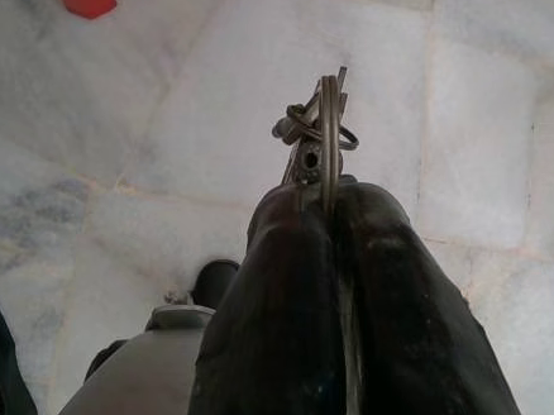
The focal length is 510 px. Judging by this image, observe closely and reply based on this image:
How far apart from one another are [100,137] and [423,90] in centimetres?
41.9

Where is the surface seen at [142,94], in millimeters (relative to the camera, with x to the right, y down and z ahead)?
(-170, -144, 642)

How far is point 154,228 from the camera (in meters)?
0.647

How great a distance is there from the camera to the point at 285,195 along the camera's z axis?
0.279 feet

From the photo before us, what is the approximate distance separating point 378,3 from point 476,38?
0.140 meters

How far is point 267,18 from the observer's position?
0.644 meters

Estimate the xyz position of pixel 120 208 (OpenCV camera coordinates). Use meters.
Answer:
(-0.194, 0.000, 0.646)

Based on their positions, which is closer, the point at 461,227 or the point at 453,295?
the point at 453,295

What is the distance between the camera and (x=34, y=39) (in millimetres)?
638

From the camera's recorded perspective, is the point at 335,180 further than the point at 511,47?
No

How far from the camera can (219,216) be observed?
648mm

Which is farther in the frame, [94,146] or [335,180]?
[94,146]

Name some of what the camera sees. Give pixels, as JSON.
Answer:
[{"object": "thin metal key ring", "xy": [326, 127]}]

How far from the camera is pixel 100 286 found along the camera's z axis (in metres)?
0.649

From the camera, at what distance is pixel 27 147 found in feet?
2.106

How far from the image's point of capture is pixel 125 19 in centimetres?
63.9

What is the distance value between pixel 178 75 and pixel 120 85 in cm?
7.4

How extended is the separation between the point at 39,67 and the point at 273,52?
29.5 centimetres
